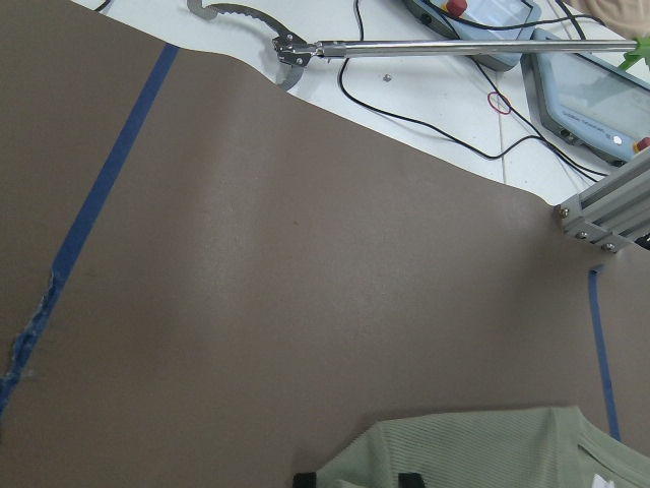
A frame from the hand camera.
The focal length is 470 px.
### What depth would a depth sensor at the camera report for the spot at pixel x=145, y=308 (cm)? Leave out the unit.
26.2

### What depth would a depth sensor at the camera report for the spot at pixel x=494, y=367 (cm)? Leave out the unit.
33.9

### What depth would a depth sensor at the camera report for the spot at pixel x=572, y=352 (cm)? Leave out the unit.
37.7

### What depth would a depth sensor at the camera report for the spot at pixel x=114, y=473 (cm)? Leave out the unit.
22.2

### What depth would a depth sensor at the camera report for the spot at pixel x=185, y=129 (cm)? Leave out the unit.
32.6

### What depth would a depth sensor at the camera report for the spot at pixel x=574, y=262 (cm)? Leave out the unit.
42.6

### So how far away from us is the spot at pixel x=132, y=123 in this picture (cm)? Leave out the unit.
31.1

